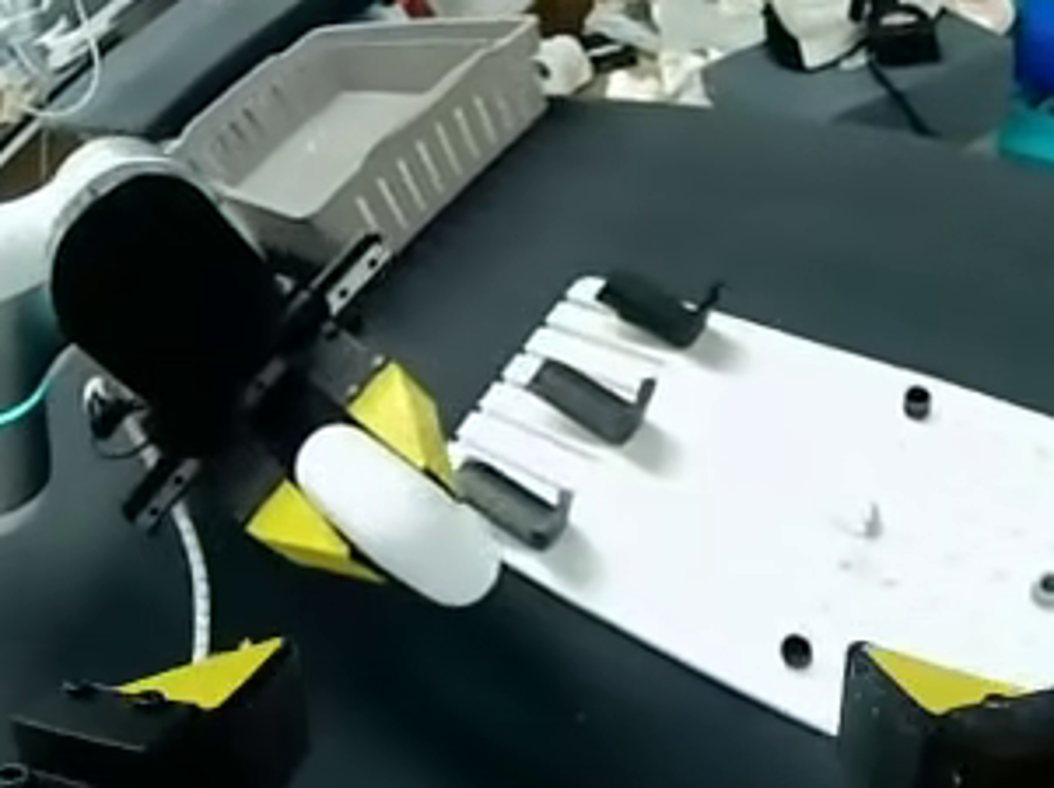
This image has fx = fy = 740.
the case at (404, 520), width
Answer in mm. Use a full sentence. The case at (404, 520) measures 24 millimetres across.
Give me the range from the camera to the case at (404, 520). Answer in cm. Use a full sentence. The distance between the lens and the case at (404, 520) is 16 centimetres.
